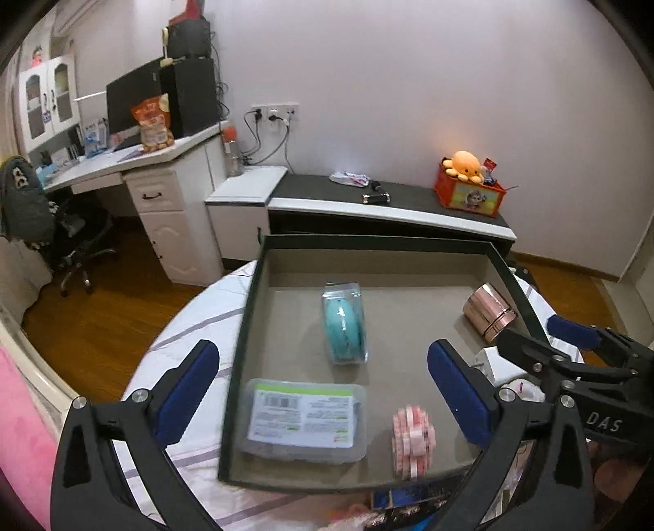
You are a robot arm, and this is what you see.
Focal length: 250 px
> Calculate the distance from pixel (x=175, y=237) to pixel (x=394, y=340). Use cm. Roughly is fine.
108 cm
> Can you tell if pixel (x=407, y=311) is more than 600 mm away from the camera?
no
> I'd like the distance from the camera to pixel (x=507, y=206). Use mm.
1191 mm
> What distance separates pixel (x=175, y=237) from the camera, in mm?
999 mm
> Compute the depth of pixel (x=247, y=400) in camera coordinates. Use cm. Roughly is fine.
16 cm
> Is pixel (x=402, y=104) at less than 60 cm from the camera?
no
